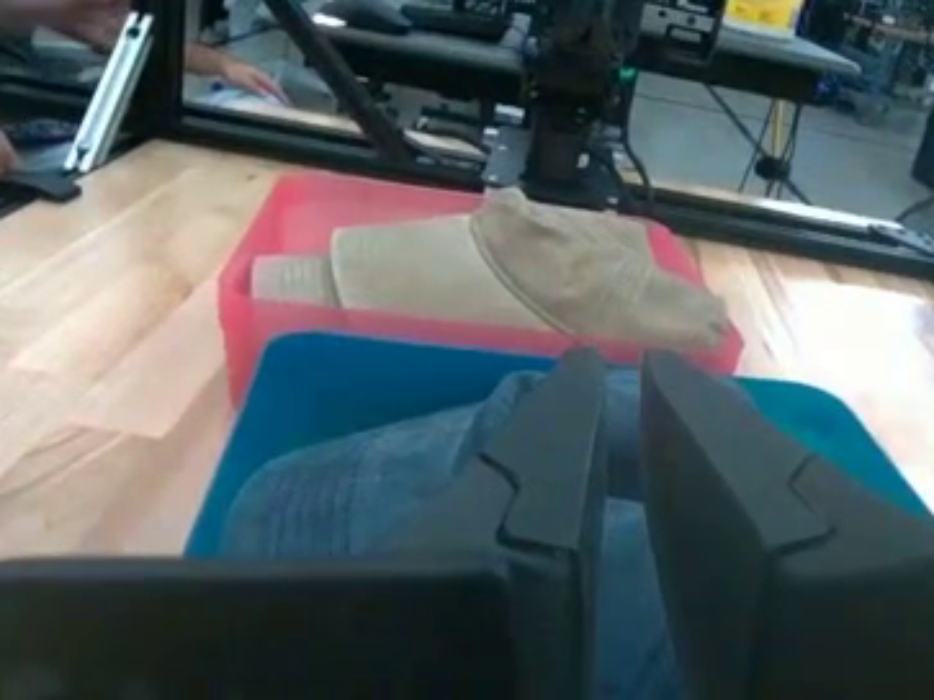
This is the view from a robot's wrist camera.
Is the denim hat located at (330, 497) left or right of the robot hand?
Left

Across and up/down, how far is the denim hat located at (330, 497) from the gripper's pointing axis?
0.083 m left / 0.118 m down

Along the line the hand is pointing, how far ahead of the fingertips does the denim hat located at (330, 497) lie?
~0.130 m

